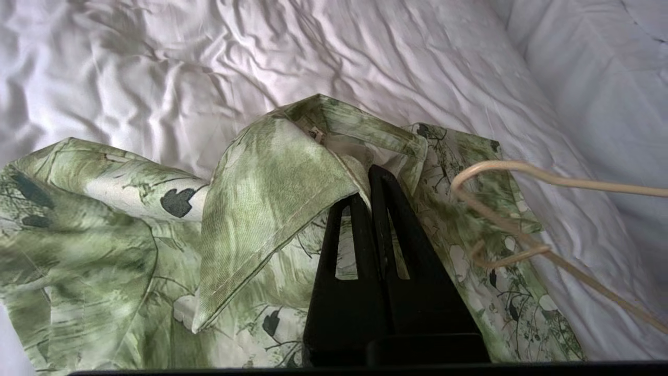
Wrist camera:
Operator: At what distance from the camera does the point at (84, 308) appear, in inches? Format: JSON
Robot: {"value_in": 10.6}
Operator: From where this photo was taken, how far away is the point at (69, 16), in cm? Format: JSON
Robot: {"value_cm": 37.7}
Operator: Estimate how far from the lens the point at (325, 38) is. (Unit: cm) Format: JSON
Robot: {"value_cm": 50.6}
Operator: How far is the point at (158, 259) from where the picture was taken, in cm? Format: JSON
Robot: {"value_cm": 29.0}
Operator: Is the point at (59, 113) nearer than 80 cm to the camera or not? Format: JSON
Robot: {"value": true}
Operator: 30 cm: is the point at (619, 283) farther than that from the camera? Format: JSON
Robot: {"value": true}
